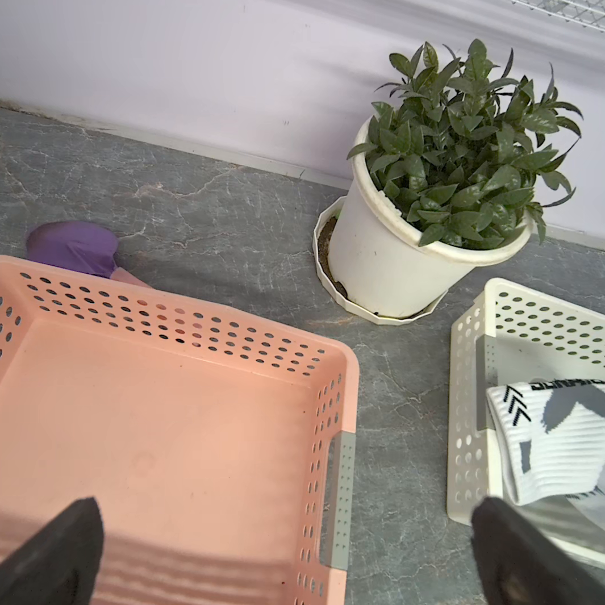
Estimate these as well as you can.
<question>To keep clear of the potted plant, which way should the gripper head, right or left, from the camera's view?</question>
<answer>left</answer>
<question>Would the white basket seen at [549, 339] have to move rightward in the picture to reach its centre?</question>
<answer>no</answer>
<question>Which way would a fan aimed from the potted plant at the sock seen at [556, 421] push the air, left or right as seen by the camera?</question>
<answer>right</answer>
